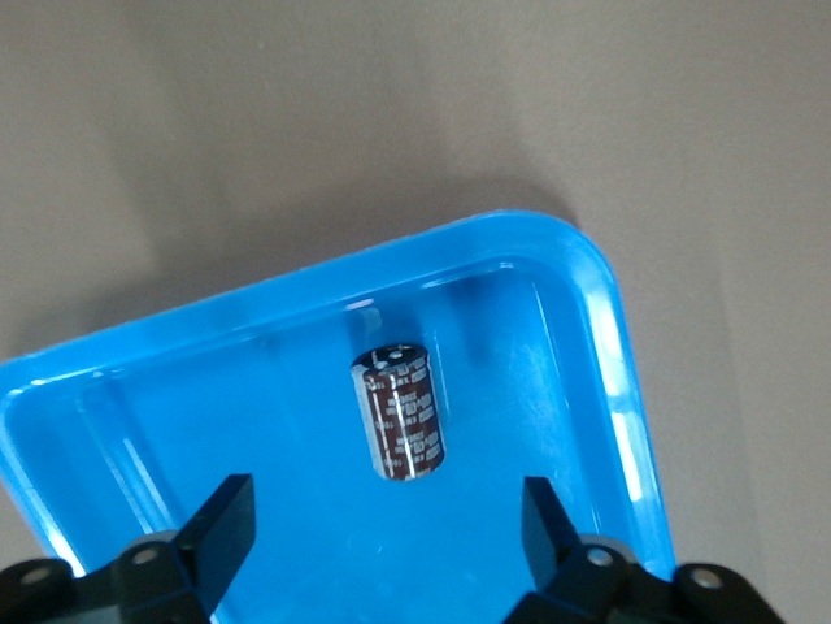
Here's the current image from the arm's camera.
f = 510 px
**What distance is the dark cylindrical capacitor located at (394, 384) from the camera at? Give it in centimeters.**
18.2 centimeters

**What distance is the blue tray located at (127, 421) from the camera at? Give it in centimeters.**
23.4 centimeters

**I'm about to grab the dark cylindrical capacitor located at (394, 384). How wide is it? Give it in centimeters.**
2.8 centimeters

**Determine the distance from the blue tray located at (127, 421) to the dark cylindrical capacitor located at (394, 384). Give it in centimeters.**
14.0 centimeters

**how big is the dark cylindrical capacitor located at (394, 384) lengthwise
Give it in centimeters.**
5.2 centimeters

